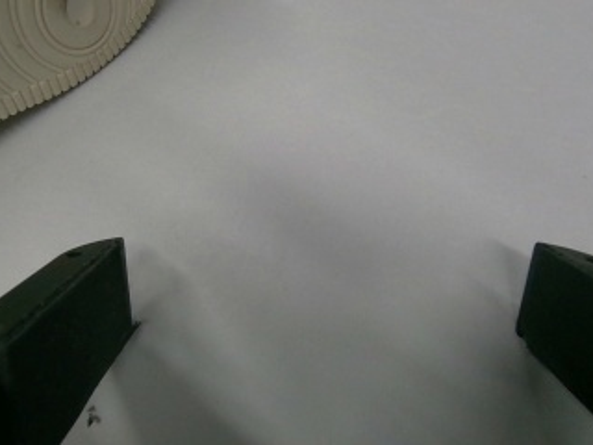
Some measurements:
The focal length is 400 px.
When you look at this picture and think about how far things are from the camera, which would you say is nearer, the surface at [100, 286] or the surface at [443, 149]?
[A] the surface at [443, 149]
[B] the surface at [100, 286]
B

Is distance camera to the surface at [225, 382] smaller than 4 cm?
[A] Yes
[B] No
B

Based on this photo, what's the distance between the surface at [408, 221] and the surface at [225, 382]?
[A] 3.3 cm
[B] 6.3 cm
B

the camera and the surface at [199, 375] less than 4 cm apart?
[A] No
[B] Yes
A

